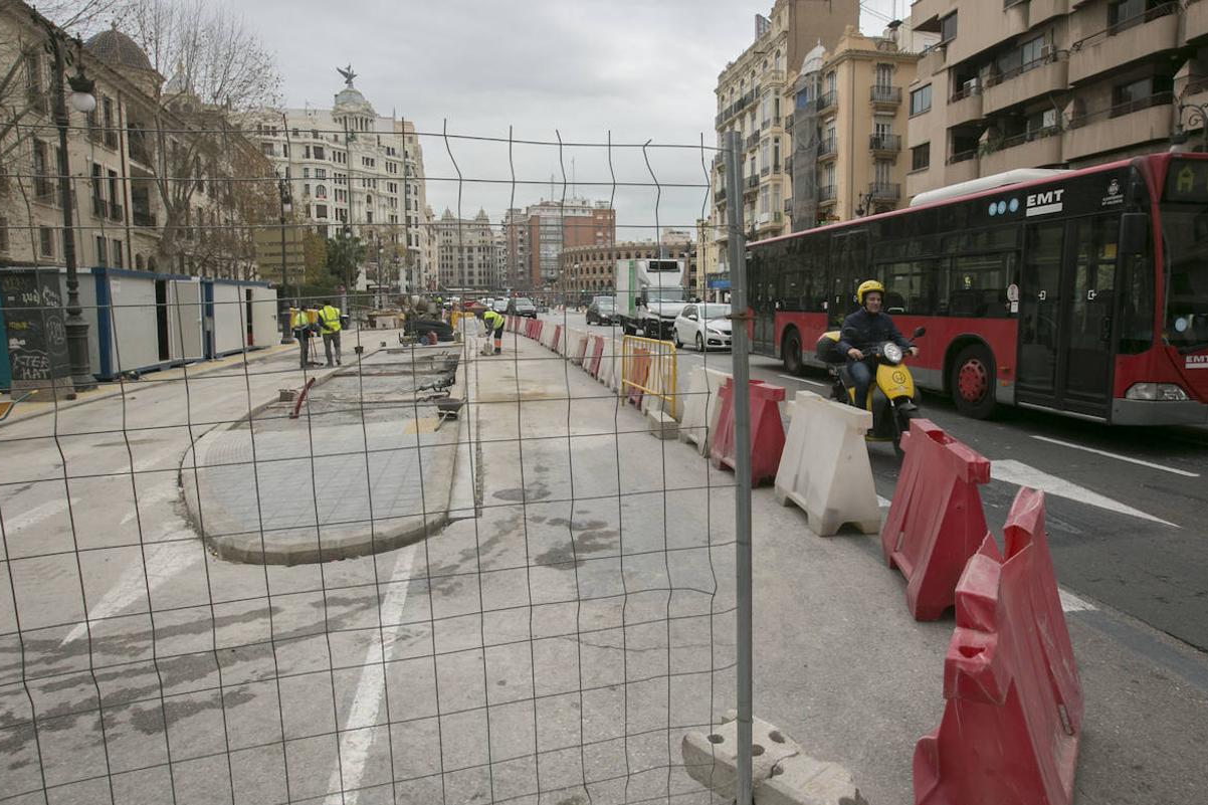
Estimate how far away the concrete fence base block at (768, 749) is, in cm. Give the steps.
Endpoints: (681, 750), (801, 750)
Real size ≈ 39.1 cm
Apparent size = 801 - 681 = 120 px
Focal length ≈ 900 px
Depth = focal length × real size / apparent size = 900 × 39.1 / 120 = 293.2 cm
